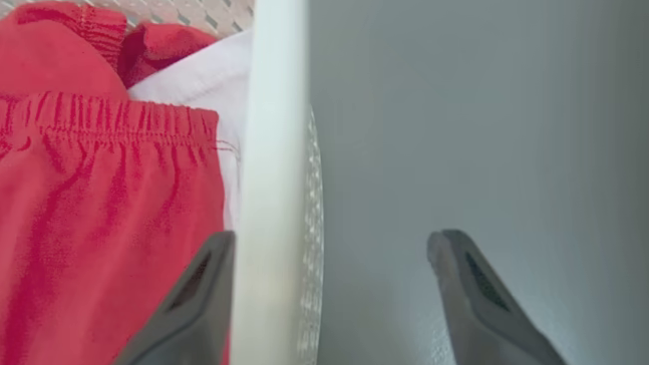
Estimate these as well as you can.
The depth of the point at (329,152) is 25.1 cm.
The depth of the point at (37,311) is 16.3 cm.
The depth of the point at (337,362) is 21.9 cm.
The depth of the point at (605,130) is 23.2 cm.
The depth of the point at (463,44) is 25.9 cm.
